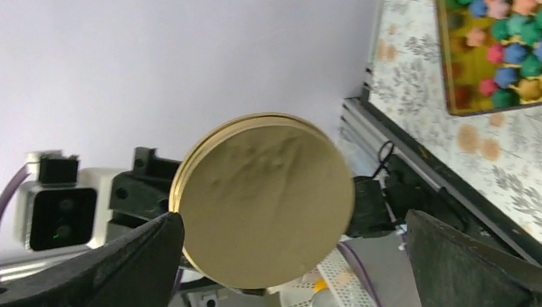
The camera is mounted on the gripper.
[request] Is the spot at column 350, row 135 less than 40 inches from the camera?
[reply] Yes
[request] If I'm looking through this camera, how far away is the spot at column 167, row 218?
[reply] 5.3 inches
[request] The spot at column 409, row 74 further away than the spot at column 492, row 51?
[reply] Yes
